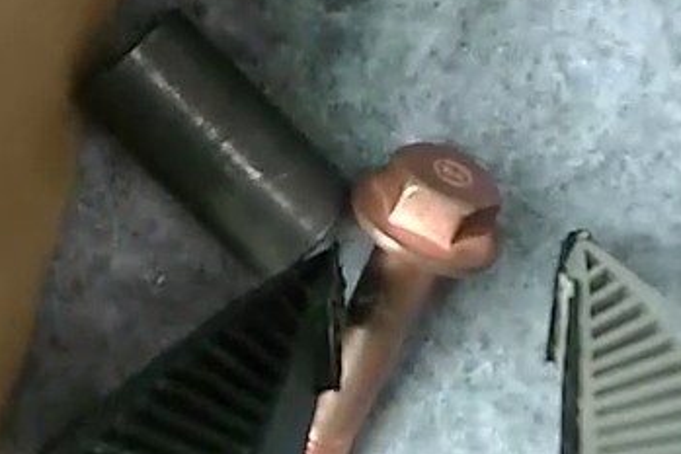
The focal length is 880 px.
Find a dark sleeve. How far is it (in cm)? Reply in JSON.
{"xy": [207, 143], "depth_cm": 11.2}
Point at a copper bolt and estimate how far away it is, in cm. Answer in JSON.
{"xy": [408, 258], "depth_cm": 11.5}
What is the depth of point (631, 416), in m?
0.088
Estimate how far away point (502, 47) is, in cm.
11.7
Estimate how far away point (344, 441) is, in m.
0.133
